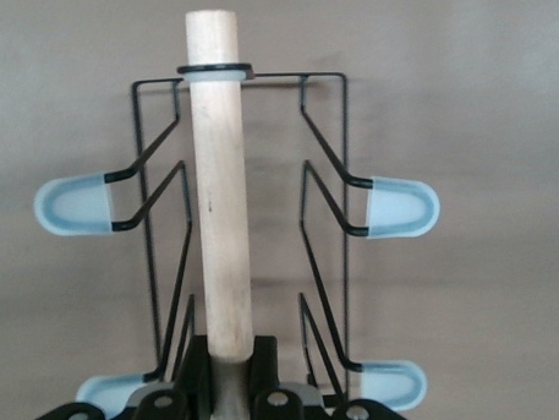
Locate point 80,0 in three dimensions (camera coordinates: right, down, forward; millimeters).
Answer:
(-135, -142, 308)

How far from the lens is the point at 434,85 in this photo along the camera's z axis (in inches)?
12.58

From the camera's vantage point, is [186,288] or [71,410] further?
[186,288]

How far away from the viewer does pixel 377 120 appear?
0.325 m

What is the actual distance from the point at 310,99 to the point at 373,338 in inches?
7.09

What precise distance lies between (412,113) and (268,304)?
0.558 feet

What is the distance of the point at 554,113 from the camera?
0.323 metres

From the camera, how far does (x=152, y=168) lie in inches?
13.06

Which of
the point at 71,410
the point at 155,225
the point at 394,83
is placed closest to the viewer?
the point at 71,410

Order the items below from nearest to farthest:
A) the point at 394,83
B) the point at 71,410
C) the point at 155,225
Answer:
the point at 71,410 < the point at 394,83 < the point at 155,225

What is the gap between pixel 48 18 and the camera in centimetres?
31.0

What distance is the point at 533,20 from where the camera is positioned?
1.019 feet

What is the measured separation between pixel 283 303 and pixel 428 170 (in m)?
0.140

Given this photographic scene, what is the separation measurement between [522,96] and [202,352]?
282 mm

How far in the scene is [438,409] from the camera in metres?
0.369

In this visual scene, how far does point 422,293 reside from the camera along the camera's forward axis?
1.148 feet

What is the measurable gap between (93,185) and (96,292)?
0.727 ft

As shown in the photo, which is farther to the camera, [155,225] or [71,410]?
[155,225]

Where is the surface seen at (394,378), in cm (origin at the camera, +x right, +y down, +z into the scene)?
(4.1, 6.0, 17.4)

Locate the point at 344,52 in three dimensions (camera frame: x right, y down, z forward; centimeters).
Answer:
(4.3, -10.6, 31.5)

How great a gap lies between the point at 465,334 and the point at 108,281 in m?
0.266

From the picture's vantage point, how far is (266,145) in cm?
32.8

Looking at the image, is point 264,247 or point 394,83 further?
point 264,247
